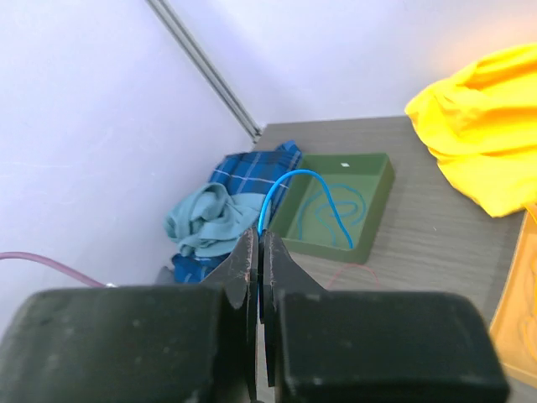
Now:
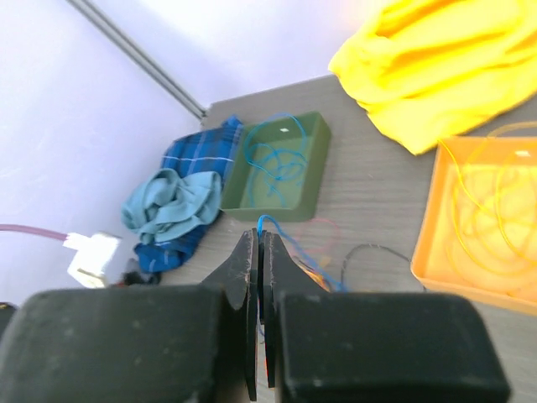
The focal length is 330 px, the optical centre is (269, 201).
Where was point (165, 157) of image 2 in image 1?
[216, 171]
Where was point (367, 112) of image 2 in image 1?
[437, 161]
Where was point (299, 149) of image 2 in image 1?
[359, 187]
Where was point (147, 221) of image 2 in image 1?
[190, 233]
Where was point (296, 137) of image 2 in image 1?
[357, 174]
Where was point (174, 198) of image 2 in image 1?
[221, 215]
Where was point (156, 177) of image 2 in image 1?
[205, 190]
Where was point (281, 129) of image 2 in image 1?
[342, 164]
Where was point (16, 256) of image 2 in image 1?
[60, 247]
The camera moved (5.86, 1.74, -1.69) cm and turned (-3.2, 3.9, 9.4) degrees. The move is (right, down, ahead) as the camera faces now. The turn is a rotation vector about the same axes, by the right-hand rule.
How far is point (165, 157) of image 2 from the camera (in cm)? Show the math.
Match in image 1: (216, 171)
Lens distortion: small
Corrected for the turn = (216, 171) rotated by (3.2, -3.9, -9.4) degrees = (187, 163)
Disparity in x = 187 - 165 = 22 px
Pixels from centre = 187 - 269 = -82 px
Depth = (focal length · move right - pixels from centre · move ahead) / disparity = (330 · 5.86 - (-82) · (-1.69)) / 22 = (1933.8 - 138.58) / 22 = 1795.22 / 22 = 81.6 cm
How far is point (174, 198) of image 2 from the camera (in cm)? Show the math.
Match in image 1: (221, 215)
Lens distortion: small
Corrected for the turn = (221, 215) rotated by (3.2, -3.9, -9.4) degrees = (199, 206)
Disparity in x = 199 - 174 = 25 px
Pixels from centre = 199 - 269 = -70 px
Depth = (focal length · move right - pixels from centre · move ahead) / disparity = (330 · 5.86 - (-70) · (-1.69)) / 25 = (1933.8 - 118.3) / 25 = 1815.5 / 25 = 72.6 cm
